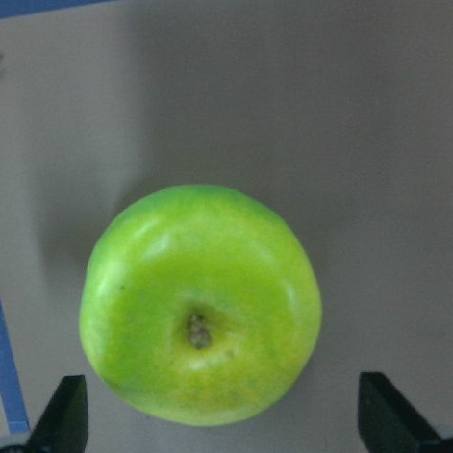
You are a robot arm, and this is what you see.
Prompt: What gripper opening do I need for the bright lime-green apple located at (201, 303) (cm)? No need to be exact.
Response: About 8 cm.

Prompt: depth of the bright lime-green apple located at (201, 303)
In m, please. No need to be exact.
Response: 0.15 m or so.

